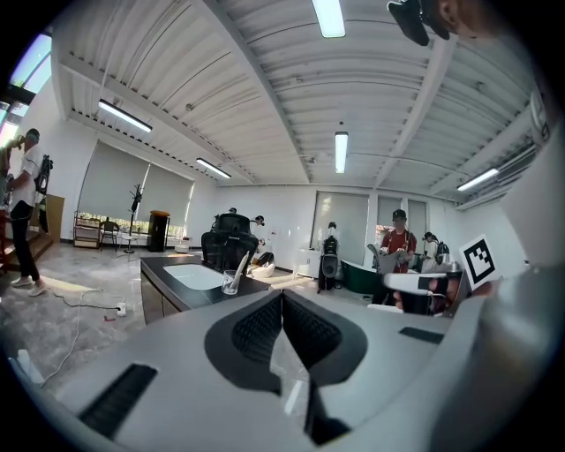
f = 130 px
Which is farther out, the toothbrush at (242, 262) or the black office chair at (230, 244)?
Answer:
The black office chair is farther.
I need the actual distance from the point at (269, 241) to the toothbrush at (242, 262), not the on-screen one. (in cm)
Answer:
I get 344 cm.
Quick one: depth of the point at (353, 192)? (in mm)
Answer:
3599 mm.
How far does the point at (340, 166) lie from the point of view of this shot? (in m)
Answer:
The depth is 2.40 m.
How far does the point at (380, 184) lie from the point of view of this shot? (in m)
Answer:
The camera is 3.22 m from the point at (380, 184).
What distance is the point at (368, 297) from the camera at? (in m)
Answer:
Maybe 2.38 m.
